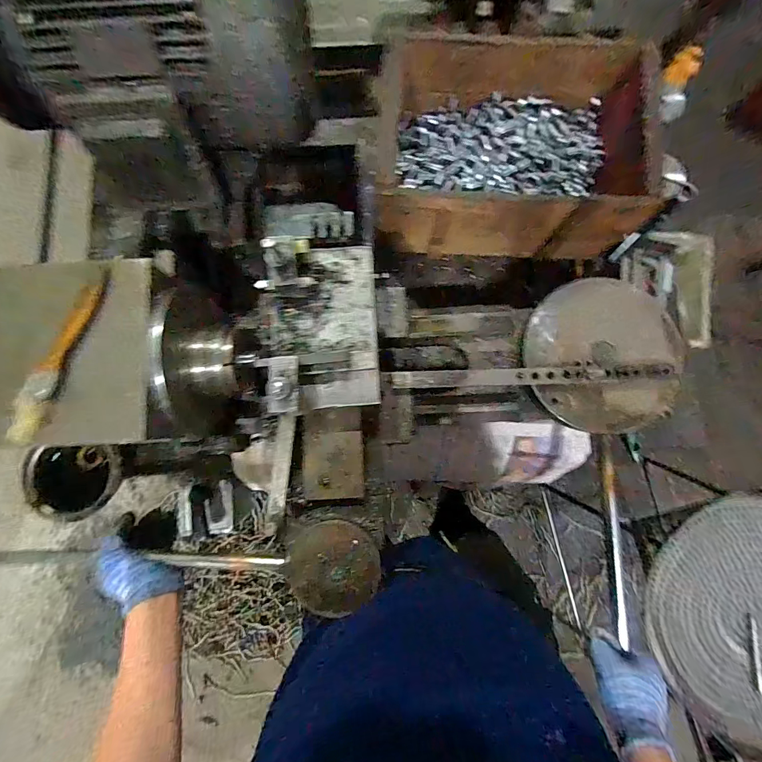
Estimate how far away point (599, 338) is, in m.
0.452
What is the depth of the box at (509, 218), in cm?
54.7
